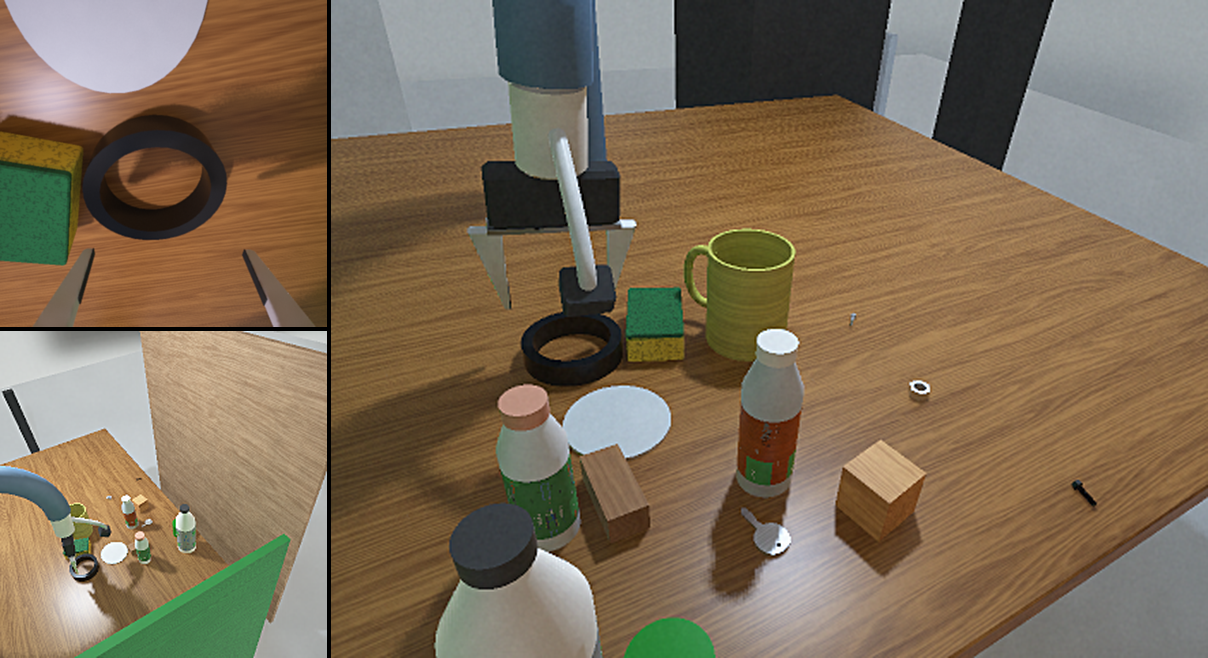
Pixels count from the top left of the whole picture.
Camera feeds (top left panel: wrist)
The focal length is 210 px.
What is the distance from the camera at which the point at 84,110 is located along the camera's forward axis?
0.129 meters

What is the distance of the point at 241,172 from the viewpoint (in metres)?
0.170

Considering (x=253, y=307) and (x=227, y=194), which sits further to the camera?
(x=253, y=307)

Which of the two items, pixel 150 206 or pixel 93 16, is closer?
pixel 93 16

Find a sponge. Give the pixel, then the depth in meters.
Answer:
(21,196), 0.116 meters

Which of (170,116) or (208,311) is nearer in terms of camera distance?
(170,116)

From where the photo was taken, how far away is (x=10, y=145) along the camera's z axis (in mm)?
120

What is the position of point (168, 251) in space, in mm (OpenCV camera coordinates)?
(5, 93, 220)

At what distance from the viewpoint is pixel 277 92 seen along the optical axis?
136 millimetres

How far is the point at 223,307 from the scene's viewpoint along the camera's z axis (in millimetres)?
311

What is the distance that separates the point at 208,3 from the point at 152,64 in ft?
0.131

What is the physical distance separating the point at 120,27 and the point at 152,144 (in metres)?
0.062

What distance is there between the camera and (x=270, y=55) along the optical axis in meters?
0.123

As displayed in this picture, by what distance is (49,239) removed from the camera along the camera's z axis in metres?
0.139

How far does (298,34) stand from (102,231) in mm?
204

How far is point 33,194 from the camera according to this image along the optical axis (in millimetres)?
116

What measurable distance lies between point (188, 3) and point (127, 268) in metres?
0.241

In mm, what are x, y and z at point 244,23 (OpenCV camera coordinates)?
(43, -75, 112)
